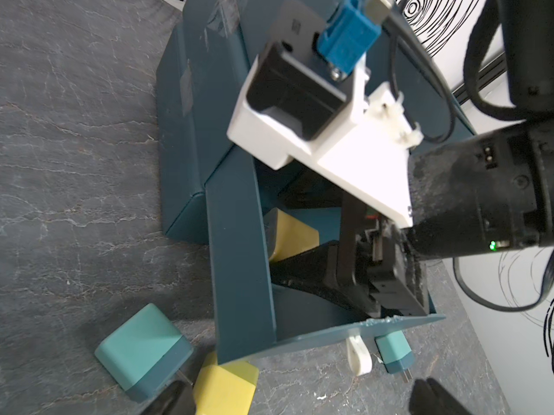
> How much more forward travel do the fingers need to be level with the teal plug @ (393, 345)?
21.5 centimeters more.
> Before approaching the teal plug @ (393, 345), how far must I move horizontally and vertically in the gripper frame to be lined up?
Move 12.1 centimeters right and 21.7 centimeters down.
